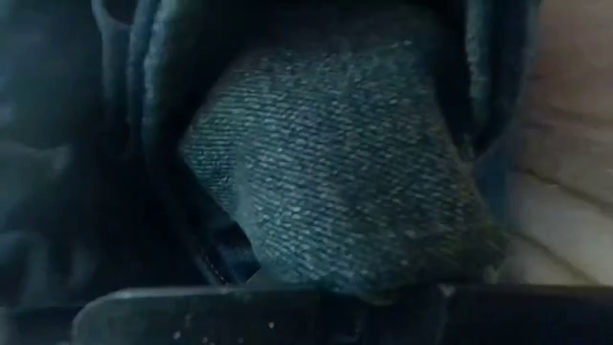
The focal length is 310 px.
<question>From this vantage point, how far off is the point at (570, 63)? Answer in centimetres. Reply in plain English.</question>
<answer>From the lens, the point at (570, 63) is about 12.9 centimetres away.</answer>
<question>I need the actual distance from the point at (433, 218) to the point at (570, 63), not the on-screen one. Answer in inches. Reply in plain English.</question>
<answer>The direct distance between the point at (433, 218) and the point at (570, 63) works out to 4.7 inches.</answer>
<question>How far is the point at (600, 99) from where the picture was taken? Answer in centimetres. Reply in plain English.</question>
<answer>The distance from the camera to the point at (600, 99) is 12.0 centimetres.</answer>
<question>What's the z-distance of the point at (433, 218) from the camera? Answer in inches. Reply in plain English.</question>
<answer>From where the picture was taken, the point at (433, 218) is about 2.5 inches away.</answer>
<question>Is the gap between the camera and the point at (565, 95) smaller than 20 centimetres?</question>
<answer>Yes</answer>
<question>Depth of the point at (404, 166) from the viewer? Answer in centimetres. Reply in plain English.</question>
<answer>The z-distance from the camera to the point at (404, 166) is 6.5 centimetres.</answer>
